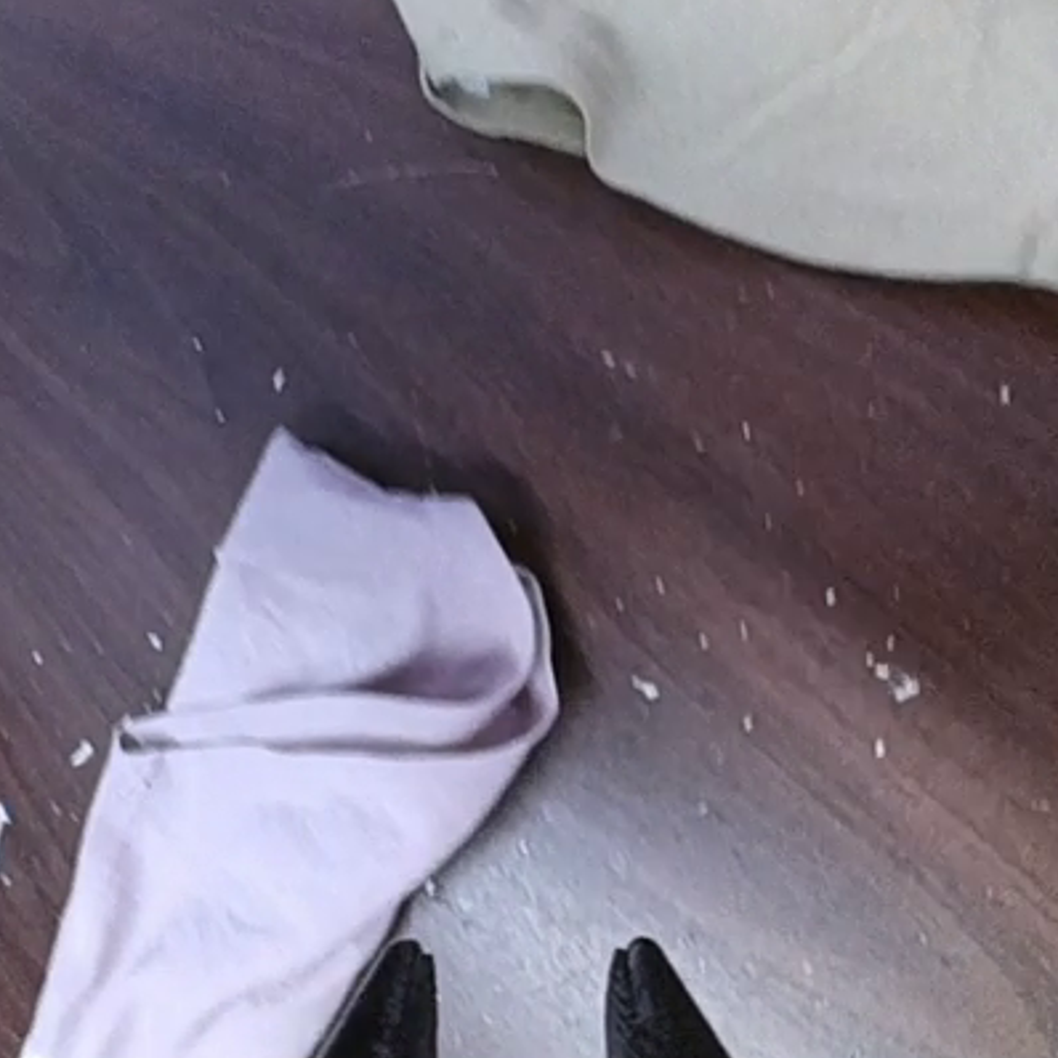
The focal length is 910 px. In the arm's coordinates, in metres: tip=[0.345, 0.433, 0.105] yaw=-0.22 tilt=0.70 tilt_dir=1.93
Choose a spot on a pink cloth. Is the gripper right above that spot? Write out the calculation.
Pink cloth: at (362, 700)
Where the gripper would land: (704, 829)
Offset right in the picture ≈ -0.066 m
Offset up in the picture ≈ 0.027 m
Picture right, in the arm's axes = (cos(yaw), sin(yaw)) = (cos(-0.22), sin(-0.22)) = (0.976, -0.218)
Picture up, in the arm's axes = (-sin(yaw), cos(yaw)) = (0.218, 0.976)
Move = offset right * picture right + offset up * picture up = -0.066 * (0.976, -0.218) + 0.027 * (0.218, 0.976) = (-0.059, 0.041) m
New position = tip + move = (0.345, 0.433) + (-0.059, 0.041) = (0.286, 0.474) m
Distance to move = sqrt((-0.059)^2 + 0.041^2) = 0.072 m
Lined up (within 0.02 m)? 0.072 >= 0.02, so no
